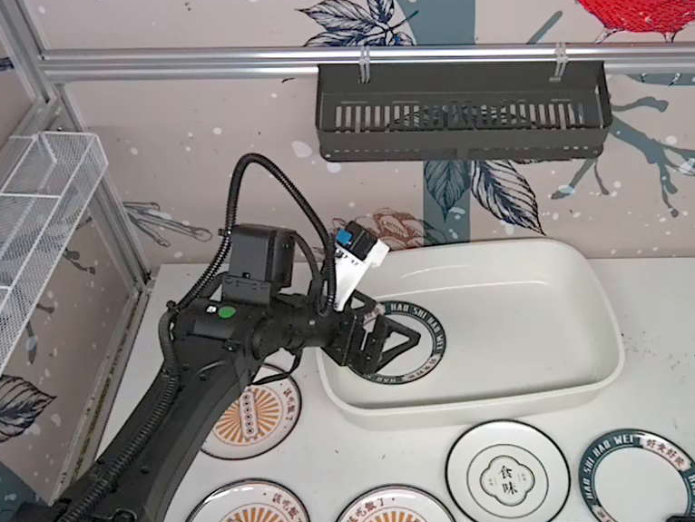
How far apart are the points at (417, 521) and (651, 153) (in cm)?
70.6
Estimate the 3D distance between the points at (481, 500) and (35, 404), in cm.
66.8
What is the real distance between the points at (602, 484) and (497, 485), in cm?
15.1
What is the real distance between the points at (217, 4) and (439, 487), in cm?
74.7
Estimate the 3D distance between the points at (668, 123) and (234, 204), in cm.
73.6
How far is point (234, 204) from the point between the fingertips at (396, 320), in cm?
24.7
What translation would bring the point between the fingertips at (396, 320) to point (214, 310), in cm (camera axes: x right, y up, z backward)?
-15.9, 0.9, 20.1
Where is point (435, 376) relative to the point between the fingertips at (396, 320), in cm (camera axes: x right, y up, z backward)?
5.5, -8.8, -25.7
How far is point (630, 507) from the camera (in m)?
0.930
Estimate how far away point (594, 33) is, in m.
0.951
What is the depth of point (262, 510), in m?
0.928
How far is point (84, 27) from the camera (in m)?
0.926
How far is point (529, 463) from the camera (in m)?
0.975
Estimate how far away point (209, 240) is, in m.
1.228
